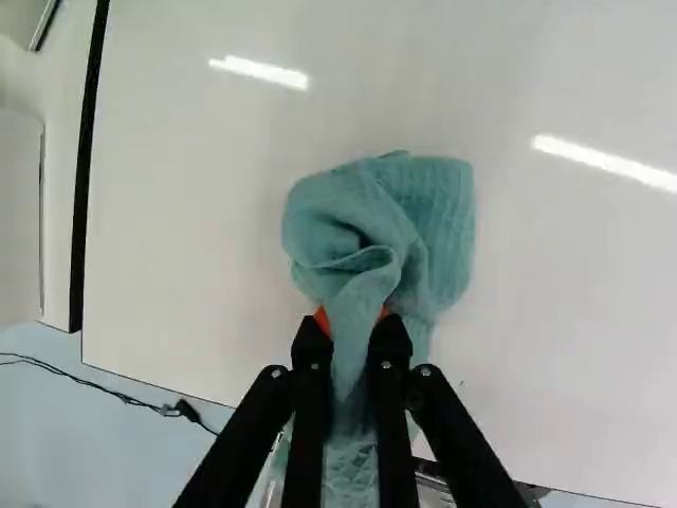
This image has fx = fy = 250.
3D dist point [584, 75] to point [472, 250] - 14.4 centimeters
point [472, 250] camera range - 18.6 centimeters
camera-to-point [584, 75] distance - 17.0 centimeters
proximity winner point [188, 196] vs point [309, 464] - Point [309, 464]
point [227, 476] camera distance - 8.3 centimeters
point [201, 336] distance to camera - 21.8 centimeters
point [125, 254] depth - 21.5 centimeters
